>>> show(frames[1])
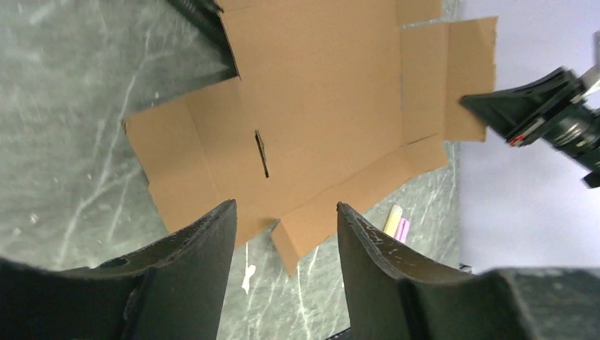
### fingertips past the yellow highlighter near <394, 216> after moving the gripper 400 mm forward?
Yes

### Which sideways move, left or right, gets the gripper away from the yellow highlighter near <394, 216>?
left

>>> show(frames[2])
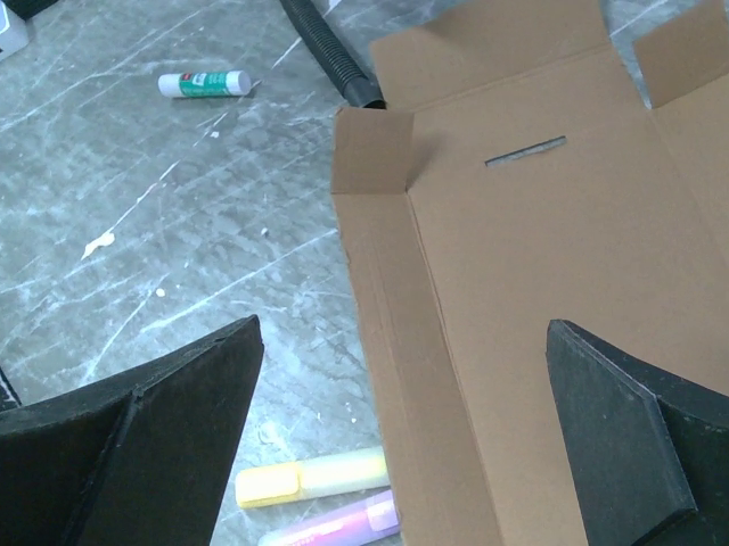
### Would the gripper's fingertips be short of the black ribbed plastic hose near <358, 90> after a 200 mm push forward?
Yes

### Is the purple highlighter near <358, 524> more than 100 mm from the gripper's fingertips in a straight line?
Yes

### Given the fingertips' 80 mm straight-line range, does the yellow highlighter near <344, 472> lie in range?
No

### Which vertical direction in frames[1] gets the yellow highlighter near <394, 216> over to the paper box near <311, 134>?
up

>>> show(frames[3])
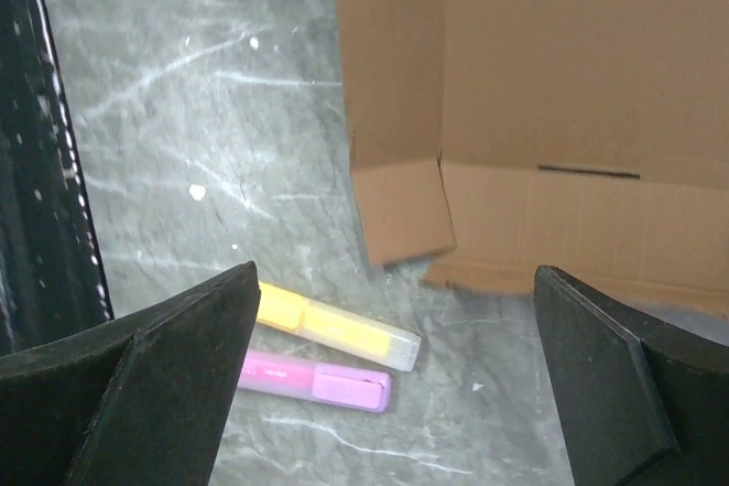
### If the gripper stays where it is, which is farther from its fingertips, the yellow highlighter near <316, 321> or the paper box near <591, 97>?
paper box

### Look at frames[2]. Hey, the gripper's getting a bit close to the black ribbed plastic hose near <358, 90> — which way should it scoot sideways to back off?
right

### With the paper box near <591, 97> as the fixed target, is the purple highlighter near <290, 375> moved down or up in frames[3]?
up

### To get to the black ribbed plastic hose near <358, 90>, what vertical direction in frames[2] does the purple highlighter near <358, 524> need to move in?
up

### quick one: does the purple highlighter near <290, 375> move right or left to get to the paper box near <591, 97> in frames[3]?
right

